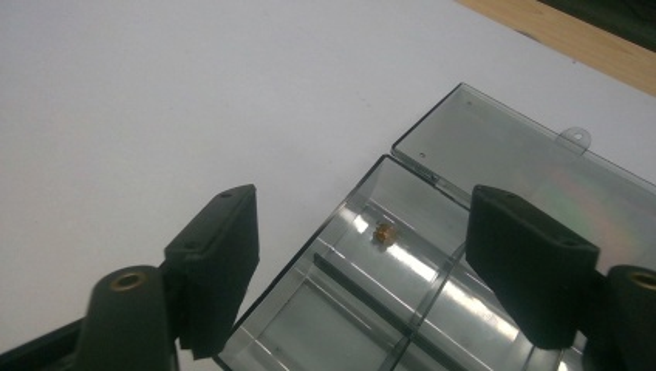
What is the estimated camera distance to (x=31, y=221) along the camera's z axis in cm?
19.4

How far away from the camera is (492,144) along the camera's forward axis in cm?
23.8

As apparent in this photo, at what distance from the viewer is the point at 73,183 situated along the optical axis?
0.208 metres

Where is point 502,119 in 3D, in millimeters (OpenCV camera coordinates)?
(129, -48, 248)

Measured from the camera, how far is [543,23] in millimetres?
326

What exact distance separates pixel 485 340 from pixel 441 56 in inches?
8.57

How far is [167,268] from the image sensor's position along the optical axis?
6.9 cm

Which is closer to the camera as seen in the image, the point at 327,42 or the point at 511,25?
the point at 327,42

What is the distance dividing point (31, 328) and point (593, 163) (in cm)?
35.2

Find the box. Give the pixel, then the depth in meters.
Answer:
(341,308), 0.177 meters

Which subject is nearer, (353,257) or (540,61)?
(353,257)

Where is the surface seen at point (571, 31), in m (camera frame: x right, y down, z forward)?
(0.236, -0.149, 0.323)

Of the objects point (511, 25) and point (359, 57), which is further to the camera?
point (511, 25)

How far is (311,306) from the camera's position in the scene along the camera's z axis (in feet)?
0.580

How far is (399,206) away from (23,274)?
0.212m

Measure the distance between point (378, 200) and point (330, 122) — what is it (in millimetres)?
70

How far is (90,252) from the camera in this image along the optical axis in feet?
0.616

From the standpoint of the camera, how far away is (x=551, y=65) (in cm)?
28.1
